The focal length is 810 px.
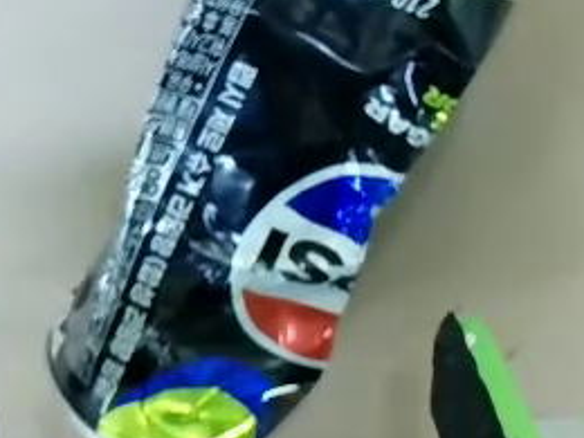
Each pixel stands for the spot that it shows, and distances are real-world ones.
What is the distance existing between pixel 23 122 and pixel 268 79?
76mm

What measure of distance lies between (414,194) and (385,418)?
63 millimetres

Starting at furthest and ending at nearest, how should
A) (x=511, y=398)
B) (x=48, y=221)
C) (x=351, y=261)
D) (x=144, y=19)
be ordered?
(x=48, y=221) > (x=144, y=19) > (x=351, y=261) > (x=511, y=398)

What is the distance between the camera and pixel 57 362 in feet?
0.503

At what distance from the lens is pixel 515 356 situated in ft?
0.643

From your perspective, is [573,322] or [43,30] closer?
[43,30]

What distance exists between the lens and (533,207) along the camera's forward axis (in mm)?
178

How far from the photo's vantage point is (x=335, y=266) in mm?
138

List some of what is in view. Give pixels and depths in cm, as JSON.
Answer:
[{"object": "dark blue-silver can", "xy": [302, 165], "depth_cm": 12.8}]

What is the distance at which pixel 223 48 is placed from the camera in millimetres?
121

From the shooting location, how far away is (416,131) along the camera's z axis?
0.128m

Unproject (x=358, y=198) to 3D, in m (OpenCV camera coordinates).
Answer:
(0.011, -0.003, 0.133)

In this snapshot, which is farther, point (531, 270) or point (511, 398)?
point (531, 270)

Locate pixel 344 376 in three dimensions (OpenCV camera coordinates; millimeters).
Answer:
(13, 39, 201)

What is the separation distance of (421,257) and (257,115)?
0.074m

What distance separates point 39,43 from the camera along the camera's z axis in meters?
0.166

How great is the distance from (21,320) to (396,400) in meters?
0.096

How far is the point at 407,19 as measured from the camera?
0.382 ft
